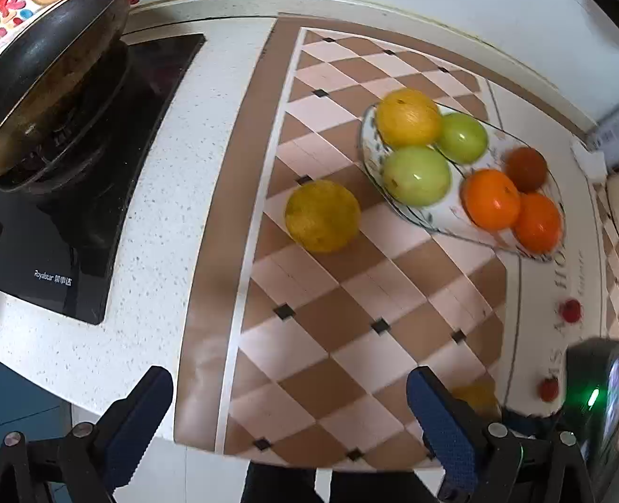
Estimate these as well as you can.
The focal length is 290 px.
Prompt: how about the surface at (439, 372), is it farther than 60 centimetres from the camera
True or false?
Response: false

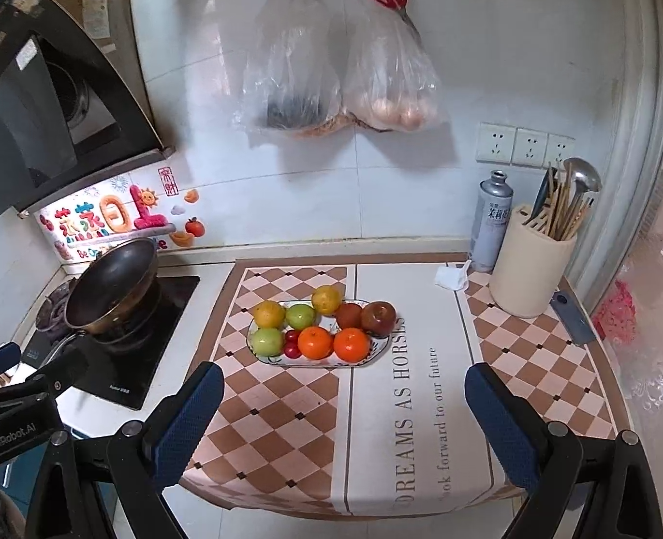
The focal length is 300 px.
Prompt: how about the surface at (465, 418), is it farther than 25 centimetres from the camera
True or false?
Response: true

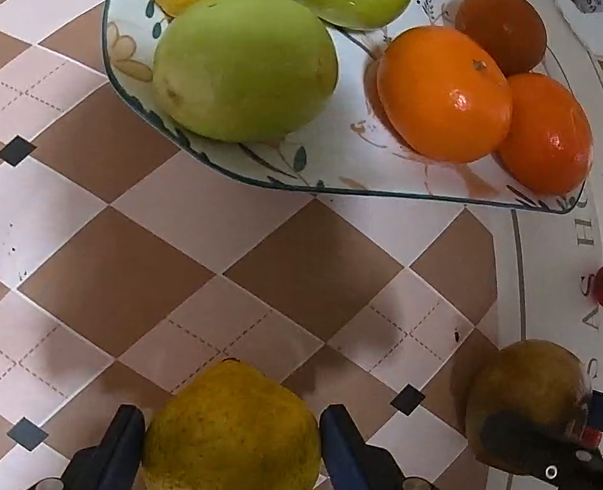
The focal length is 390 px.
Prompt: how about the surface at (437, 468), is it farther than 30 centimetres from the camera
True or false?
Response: false

